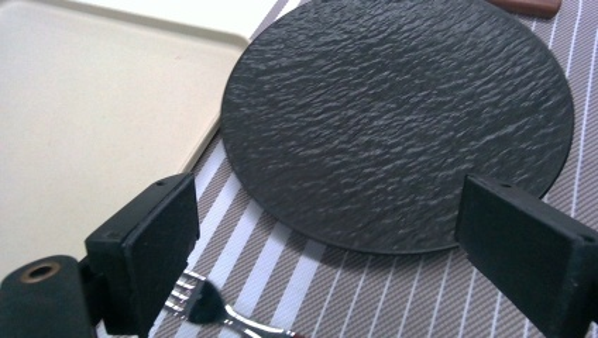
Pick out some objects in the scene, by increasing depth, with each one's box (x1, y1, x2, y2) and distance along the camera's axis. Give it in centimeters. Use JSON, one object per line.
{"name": "metal fork", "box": [165, 270, 305, 338], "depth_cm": 17.3}
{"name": "black round slate plate", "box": [221, 0, 574, 254], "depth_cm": 19.7}
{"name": "beige tray", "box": [0, 0, 248, 279], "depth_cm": 25.9}

